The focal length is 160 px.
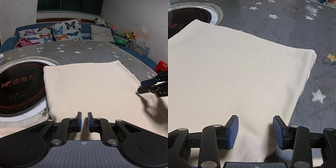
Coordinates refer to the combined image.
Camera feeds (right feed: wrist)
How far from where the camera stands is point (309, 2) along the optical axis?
477mm

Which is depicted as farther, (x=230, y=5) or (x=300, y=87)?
(x=230, y=5)

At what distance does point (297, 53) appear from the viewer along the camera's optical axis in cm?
25.5

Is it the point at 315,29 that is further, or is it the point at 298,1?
the point at 298,1

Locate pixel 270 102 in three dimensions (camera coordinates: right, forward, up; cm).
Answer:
(2.3, 19.6, -2.3)

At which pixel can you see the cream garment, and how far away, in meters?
[217,78], 0.224 meters

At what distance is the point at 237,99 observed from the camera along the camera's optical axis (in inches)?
7.90

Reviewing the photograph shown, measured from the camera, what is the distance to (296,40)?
0.303m

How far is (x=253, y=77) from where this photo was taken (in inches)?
8.84

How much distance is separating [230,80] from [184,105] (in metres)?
0.073

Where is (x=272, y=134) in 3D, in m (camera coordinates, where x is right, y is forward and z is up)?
(0.023, 0.168, -0.056)

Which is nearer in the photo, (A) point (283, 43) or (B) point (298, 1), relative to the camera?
(A) point (283, 43)

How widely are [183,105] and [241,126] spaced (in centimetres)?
8.2

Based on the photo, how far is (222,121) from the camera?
179 millimetres

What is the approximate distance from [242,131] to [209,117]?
0.142ft

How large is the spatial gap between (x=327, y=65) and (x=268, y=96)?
13.2 cm

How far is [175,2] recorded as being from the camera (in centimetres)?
48.5

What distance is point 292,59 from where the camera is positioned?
24.7 cm
